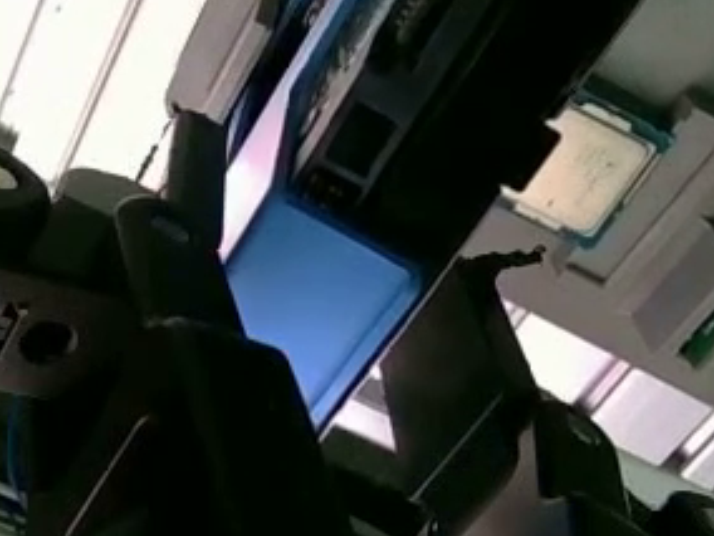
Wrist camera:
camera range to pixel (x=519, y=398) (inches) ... 4.9
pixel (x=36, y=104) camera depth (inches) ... 10.7
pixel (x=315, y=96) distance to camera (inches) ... 5.4
